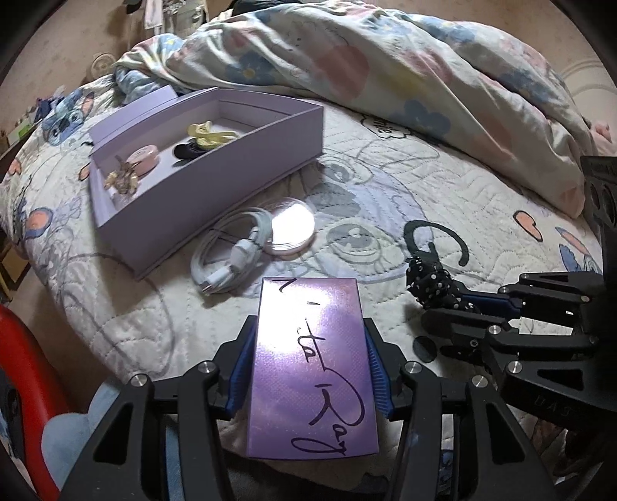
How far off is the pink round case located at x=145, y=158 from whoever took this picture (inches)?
9 in
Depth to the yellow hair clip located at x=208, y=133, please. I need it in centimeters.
24 cm
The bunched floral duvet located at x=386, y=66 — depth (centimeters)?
29 cm
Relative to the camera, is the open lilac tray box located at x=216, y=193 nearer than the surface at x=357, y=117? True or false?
True
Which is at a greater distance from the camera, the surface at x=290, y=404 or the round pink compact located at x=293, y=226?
The round pink compact located at x=293, y=226
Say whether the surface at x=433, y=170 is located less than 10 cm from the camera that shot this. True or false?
False
